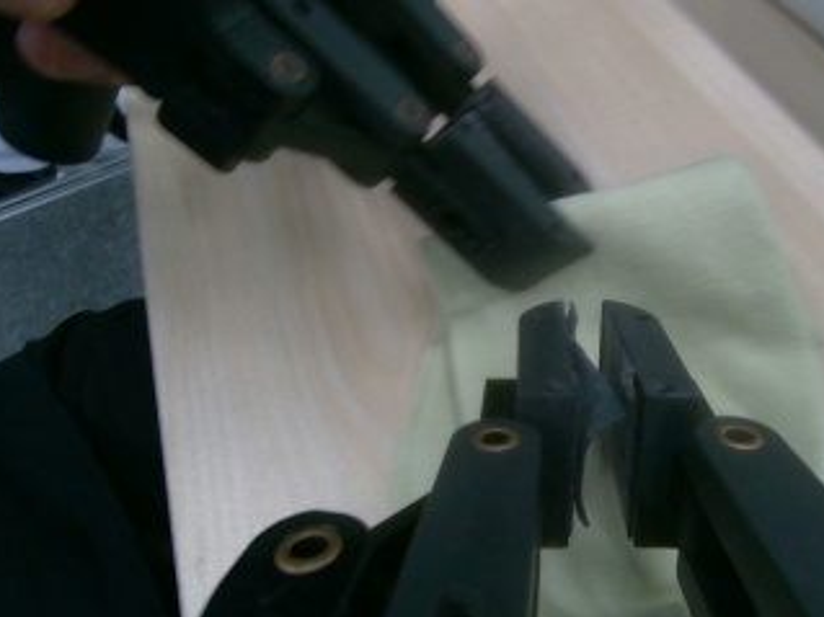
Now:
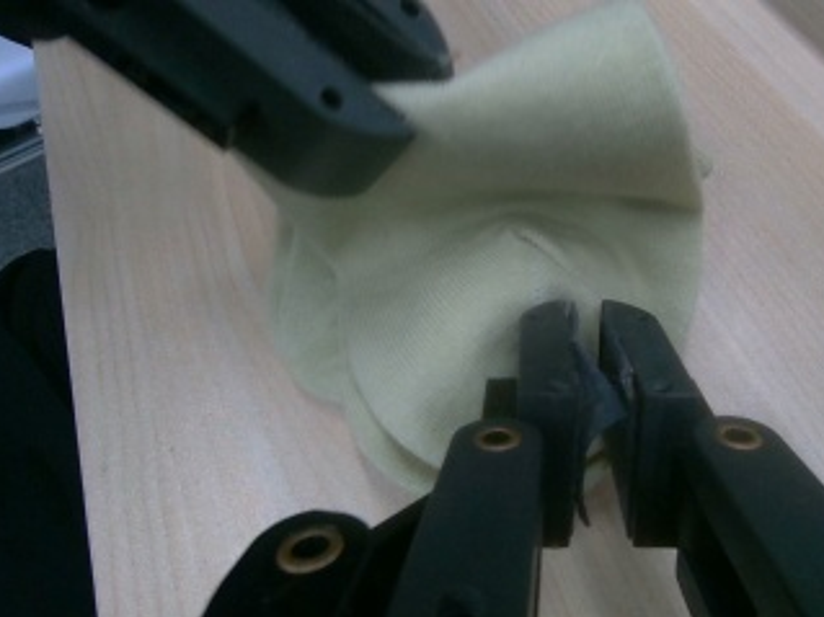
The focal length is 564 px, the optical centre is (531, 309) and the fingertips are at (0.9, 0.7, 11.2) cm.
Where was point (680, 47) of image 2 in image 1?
[761, 185]
